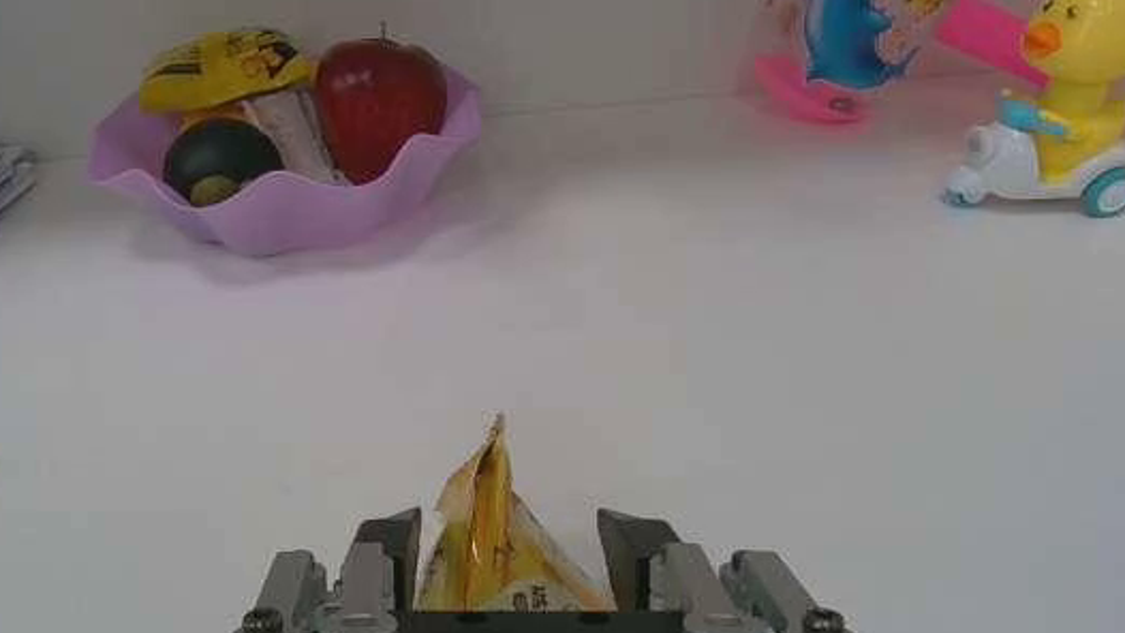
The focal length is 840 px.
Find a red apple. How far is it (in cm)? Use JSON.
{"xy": [379, 93], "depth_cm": 45.6}
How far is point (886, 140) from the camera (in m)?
0.521
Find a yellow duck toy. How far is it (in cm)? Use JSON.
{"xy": [1064, 88], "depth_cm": 40.8}
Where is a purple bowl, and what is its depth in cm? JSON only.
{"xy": [294, 197], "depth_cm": 39.5}
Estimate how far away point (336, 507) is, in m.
0.293
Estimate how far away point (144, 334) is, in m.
0.390
